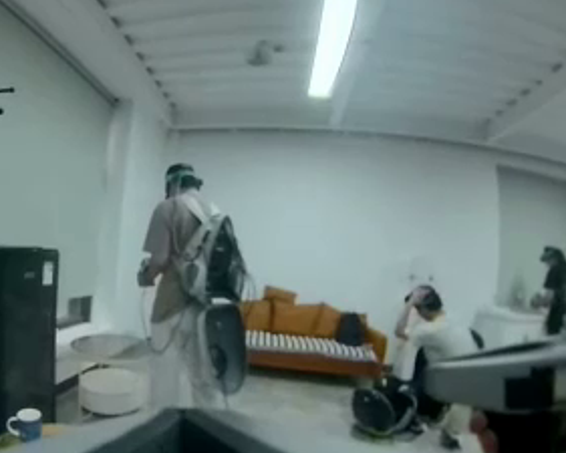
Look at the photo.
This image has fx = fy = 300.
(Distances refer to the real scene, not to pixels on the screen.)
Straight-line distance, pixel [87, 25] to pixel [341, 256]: 301 cm.
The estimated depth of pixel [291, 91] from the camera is 302 cm.
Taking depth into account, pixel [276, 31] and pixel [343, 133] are 153 cm apart.
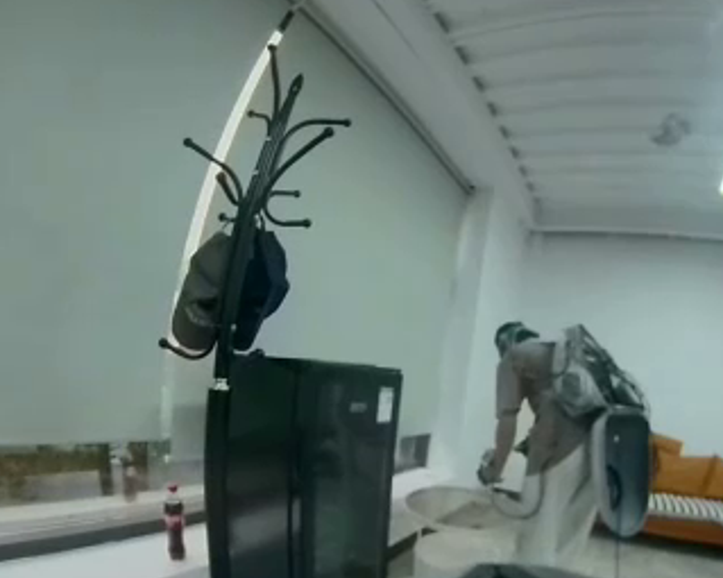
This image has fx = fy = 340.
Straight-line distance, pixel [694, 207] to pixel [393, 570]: 341 cm.
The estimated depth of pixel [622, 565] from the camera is 112 cm.
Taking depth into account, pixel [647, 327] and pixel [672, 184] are 117 cm apart.
